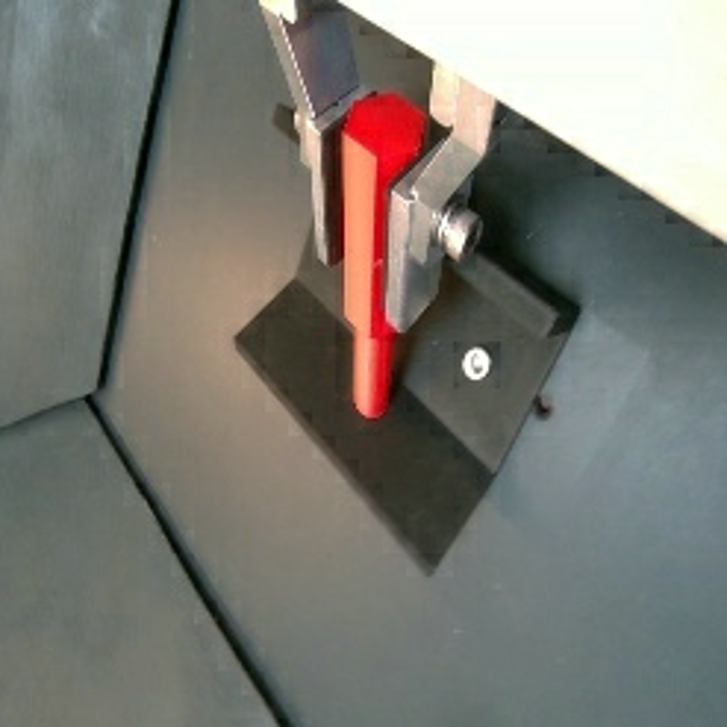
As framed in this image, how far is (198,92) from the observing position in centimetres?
27.2

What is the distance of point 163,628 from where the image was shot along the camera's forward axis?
0.290 meters

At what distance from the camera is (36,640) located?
11.48 inches

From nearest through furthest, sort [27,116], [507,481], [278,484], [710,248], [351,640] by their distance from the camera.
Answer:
[710,248] < [507,481] < [351,640] < [278,484] < [27,116]

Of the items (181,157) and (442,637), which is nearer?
(442,637)

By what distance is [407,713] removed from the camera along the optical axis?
0.223 m

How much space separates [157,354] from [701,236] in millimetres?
303

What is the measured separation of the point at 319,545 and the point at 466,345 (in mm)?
119

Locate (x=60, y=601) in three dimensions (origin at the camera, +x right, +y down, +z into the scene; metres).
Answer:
(-0.204, 0.121, 0.301)

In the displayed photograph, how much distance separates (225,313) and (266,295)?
0.117ft

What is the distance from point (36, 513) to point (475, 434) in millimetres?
325

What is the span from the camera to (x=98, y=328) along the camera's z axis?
13.15 inches

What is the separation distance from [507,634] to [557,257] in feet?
0.385

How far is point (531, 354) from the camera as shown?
173 millimetres

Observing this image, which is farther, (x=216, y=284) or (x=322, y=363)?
(x=216, y=284)

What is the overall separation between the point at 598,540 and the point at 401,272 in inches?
4.45

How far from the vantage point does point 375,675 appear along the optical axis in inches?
9.15

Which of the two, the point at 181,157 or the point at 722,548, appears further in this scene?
the point at 181,157

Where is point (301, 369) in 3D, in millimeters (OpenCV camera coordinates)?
(-28, 2, 207)

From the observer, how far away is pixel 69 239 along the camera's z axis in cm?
31.0

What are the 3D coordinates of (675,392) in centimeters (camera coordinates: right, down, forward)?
(10.4, 0.7, 15.5)

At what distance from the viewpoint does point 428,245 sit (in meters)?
0.113

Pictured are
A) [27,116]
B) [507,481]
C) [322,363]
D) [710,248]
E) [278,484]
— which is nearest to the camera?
[710,248]
